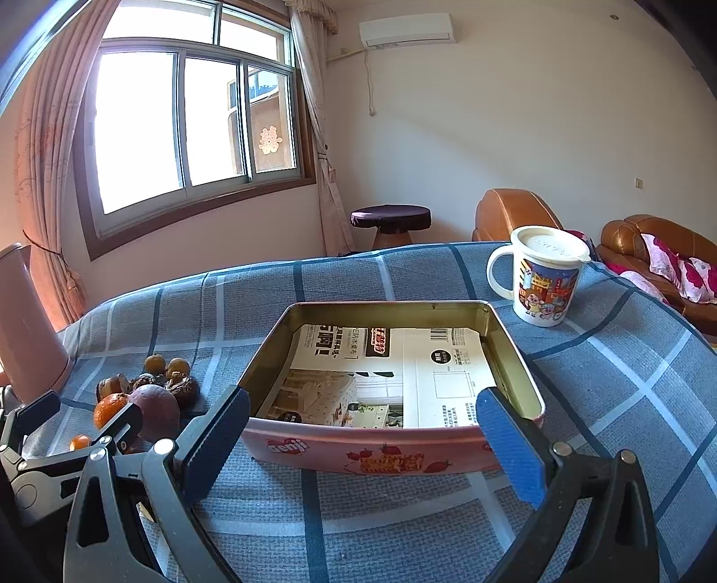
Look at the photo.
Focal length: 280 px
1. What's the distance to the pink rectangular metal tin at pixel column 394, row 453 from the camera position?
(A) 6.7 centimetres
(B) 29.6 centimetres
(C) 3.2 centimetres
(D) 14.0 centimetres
(D) 14.0 centimetres
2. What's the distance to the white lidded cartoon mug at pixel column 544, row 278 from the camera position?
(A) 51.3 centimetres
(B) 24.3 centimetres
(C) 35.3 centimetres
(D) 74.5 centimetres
(B) 24.3 centimetres
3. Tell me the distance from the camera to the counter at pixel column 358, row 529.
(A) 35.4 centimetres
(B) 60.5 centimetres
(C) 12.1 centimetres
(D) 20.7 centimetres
(C) 12.1 centimetres
